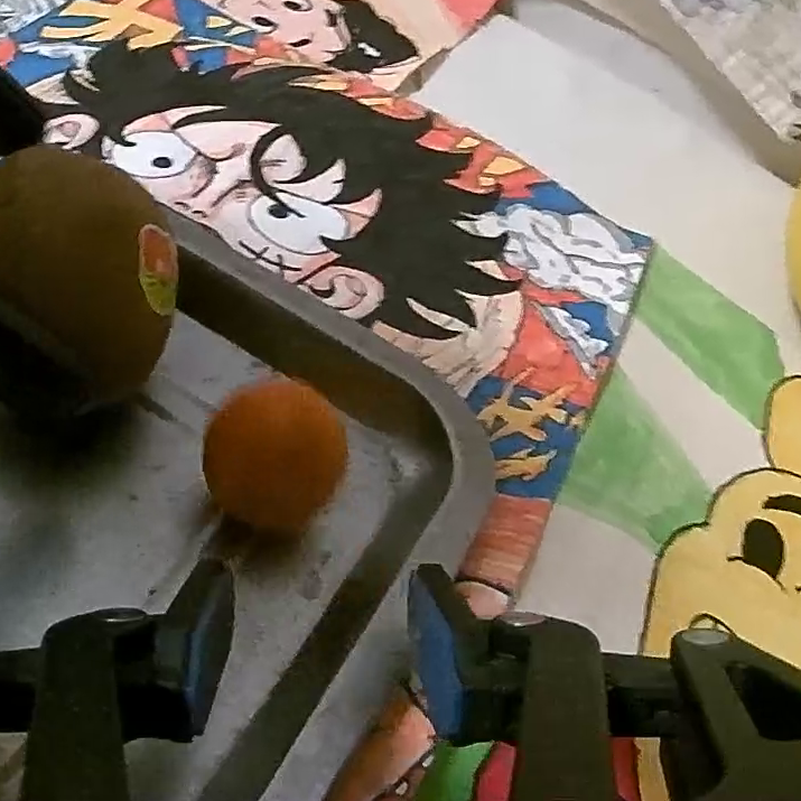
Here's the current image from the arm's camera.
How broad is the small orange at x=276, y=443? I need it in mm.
31 mm wide.

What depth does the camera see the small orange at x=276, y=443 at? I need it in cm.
I'd say 18.0 cm.

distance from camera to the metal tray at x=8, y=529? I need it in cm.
I'd say 18.3 cm.

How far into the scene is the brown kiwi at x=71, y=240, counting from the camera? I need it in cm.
18.1 cm or so.

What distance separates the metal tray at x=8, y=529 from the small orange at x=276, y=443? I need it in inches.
Just about 2.6 in.

